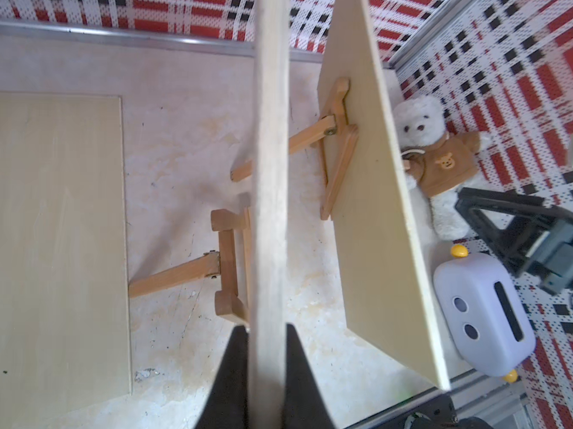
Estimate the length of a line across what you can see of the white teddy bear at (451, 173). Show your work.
Actual span ≈ 30.3 cm
Edges: (435, 98), (465, 235)
Apparent span = sqrt((465 - 435)^2 + (235 - 98)^2) = 140 px
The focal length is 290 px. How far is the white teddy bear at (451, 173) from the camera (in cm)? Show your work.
Distance from the camera = focal length * actual span / apparent span = 290 * 30.3 / 140 = 62.8 cm
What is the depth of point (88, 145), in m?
0.482
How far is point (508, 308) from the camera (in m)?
0.553
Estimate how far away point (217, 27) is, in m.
0.667
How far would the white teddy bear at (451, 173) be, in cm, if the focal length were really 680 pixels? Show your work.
Distance from the camera = focal length * actual span / apparent span = 680 * 30.3 / 140 = 147.2 cm
